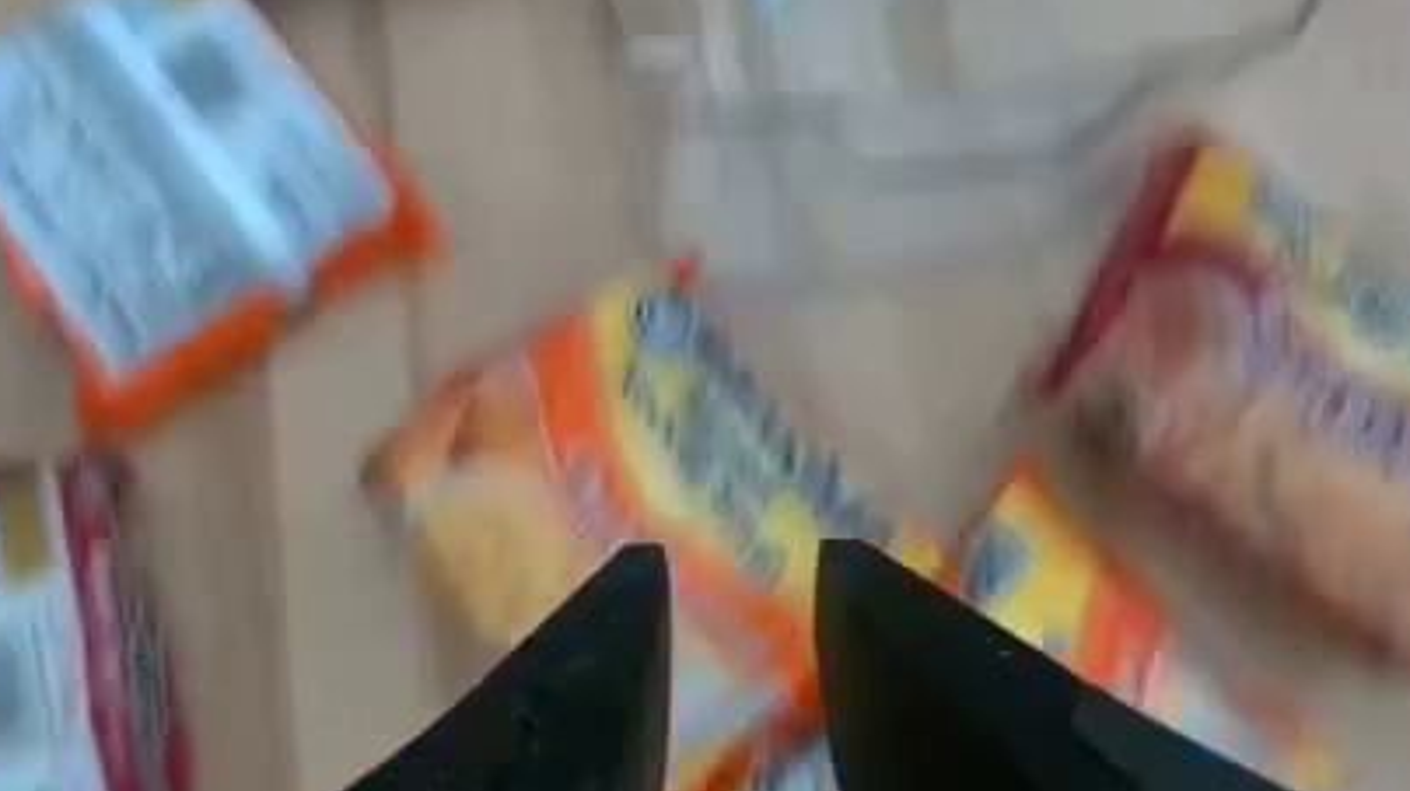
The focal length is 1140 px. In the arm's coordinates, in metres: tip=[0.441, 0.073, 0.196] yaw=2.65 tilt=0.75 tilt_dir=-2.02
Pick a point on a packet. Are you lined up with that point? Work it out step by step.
Packet: at (1278, 379)
Going straight down, the gripper lands at: (705, 743)
Error right in the image ≈ 0.150 m
Error up in the image ≈ 0.088 m
Image right, in the arm's axes = (cos(yaw), sin(yaw)) = (cos(2.65), sin(2.65)) = (-0.882, 0.472)
Image up, in the arm's axes = (-sin(yaw), cos(yaw)) = (-0.472, -0.882)
Move = error right × image right + error up × image up = 0.150 × (-0.882, 0.472) + 0.088 × (-0.472, -0.882) = (-0.174, -0.007) m
New position = tip + move = (0.441, 0.073) + (-0.174, -0.007) = (0.267, 0.066) m
Length of the move = √((-0.174)² + (-0.007)²) = 0.174 m
Lined up (within 0.02 m)? 0.174 ≥ 0.02, so no
